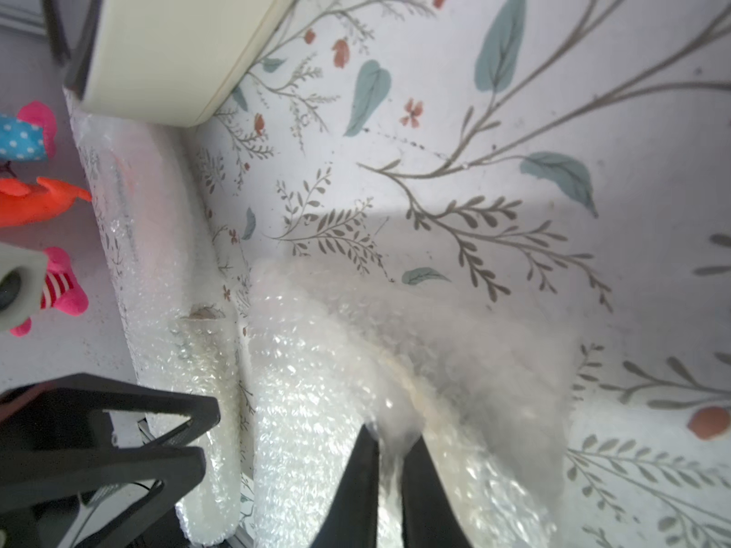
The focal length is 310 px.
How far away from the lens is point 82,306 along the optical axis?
1.948 feet

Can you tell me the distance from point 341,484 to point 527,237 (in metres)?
0.09

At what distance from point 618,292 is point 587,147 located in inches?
1.68

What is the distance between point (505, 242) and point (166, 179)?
243mm

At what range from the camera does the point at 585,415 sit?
0.10m

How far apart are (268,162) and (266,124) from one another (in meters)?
0.02

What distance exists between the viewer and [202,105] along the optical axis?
20.3cm

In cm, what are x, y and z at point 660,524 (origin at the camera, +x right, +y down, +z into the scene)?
(9.6, 7.6, 9.3)

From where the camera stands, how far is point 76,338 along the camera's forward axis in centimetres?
64.4

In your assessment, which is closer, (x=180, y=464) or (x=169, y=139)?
(x=180, y=464)

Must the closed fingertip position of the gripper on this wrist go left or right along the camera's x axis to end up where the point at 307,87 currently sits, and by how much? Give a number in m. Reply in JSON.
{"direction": "left", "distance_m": 0.039}

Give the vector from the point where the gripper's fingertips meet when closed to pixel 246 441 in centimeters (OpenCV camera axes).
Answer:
(-12.4, 10.5, 21.9)

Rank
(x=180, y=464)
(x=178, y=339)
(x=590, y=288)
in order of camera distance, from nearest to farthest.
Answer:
(x=590, y=288) → (x=180, y=464) → (x=178, y=339)

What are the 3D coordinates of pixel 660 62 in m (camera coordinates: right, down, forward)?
(0.077, -0.051, 0.073)

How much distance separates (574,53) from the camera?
0.277ft

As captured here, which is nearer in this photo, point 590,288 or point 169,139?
point 590,288

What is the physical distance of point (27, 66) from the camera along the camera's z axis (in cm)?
59.6

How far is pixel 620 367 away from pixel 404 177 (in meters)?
0.10

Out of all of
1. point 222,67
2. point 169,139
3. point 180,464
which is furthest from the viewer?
point 169,139

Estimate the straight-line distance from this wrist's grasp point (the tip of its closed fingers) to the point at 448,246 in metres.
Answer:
0.07

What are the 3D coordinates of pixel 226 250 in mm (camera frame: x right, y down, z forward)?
(-113, -18, 263)

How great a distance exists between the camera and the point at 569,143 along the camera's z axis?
0.294ft

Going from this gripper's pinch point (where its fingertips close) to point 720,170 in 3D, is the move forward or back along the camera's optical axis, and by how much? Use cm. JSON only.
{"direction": "back", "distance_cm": 2.6}

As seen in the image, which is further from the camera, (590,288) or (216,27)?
(216,27)

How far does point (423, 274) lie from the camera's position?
0.14 meters

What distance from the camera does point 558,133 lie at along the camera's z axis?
91mm

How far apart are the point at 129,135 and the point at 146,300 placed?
13.0cm
